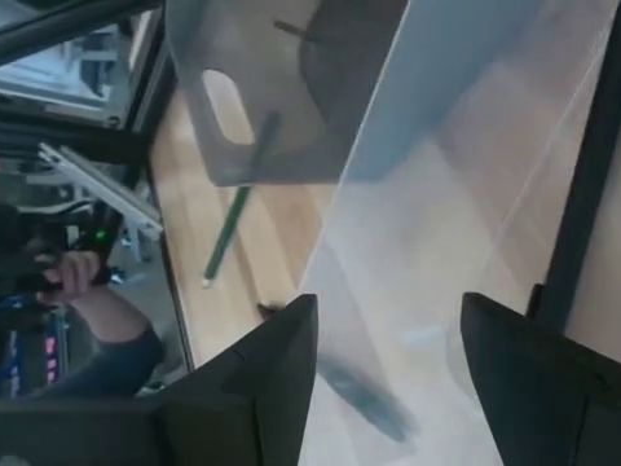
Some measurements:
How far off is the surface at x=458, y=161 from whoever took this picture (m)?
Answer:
It's roughly 0.176 meters from the lens.
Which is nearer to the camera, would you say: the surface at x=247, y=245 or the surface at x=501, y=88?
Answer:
The surface at x=501, y=88 is the nearer one.
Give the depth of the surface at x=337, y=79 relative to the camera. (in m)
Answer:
Somewhere near 0.243 meters.
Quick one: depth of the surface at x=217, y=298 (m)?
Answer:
About 0.365 meters from the camera.
